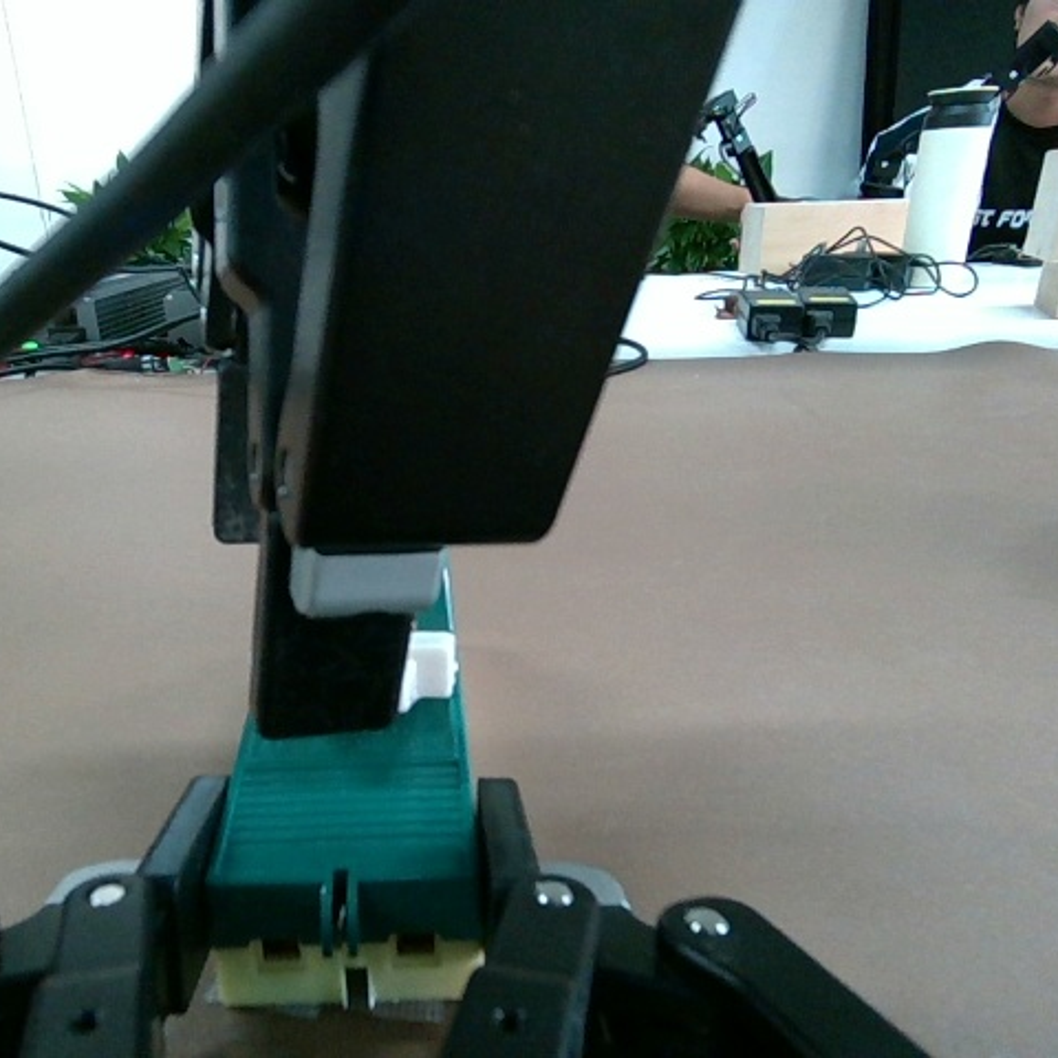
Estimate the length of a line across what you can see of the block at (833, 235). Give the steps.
Real size ≈ 20.4 cm
Opposite edges: (742, 239), (905, 232)
Size in pixels = √((905 - 742)² + (239 - 232)²) = 163 px
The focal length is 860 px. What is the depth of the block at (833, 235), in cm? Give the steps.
Distance from the camera = focal length · real size / size in pixels = 860 · 20.4 / 163 = 107.6 cm
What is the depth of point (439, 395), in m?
0.10
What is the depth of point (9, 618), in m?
0.28
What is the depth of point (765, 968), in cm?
9.9
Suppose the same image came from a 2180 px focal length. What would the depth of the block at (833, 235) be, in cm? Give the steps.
Distance from the camera = focal length · real size / size in pixels = 2180 · 20.4 / 163 = 272.8 cm
